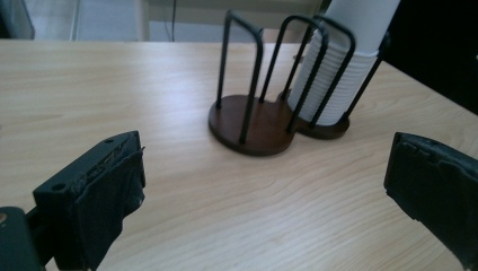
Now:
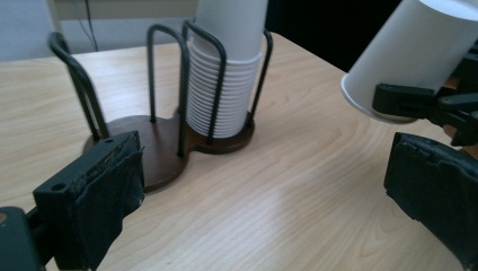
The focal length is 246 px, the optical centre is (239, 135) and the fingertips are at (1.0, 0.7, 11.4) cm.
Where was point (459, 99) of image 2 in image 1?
out of view
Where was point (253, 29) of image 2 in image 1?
[381, 26]
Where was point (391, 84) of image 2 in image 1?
out of view
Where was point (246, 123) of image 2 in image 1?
[343, 117]
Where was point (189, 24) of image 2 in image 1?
[323, 16]
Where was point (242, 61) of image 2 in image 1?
[365, 54]
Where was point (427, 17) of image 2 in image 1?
out of view
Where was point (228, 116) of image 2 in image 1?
[336, 105]
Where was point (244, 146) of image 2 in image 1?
[339, 136]
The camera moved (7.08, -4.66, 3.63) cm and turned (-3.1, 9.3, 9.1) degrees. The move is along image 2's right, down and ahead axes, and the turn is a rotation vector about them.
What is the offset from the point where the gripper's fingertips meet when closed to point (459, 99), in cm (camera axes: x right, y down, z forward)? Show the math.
Match in image 1: out of view, so can't triangulate
Estimated depth: about 17.3 cm
Right of the camera: about 15.7 cm
Down from the camera: about -2.5 cm
From the fingertips = (right, down, depth) - fingertips = (15.7, -2.5, 17.3) - (1.0, 0.7, 11.4) = (14.7, -3.2, 5.9) cm
Between the fingers? no
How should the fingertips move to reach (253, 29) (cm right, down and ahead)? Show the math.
Match in image 1: (381, 26)
Lens distortion: small
Corrected for the turn = (381, 26) rotated by (3.1, -9.3, -9.1) degrees = (316, 1)
Disparity in x = 316 - 253 = 63 px
Pixels from centre = 316 - 239 = 77 px
Depth = (focal length * move right - pixels from centre * move ahead) / disparity = (246 * 7.08 - 77 * 3.63) / 63 = (1741.68 - 279.51) / 63 = 1462.17 / 63 = 23.2 cm
Right of the camera = (x - centre x) * depth / focal length = (253 - 239) * 23.2 / 246 = 1.3 cm
Down from the camera = (y - centre y) * depth / focal length = (29 - 135) * 23.2 / 246 = -10.0 cm
From the fingertips = (right, down, depth) - fingertips = (1.3, -10.0, 23.2) - (1.0, 0.7, 11.4) = (0.3, -10.7, 11.8) cm
Between the fingers? no
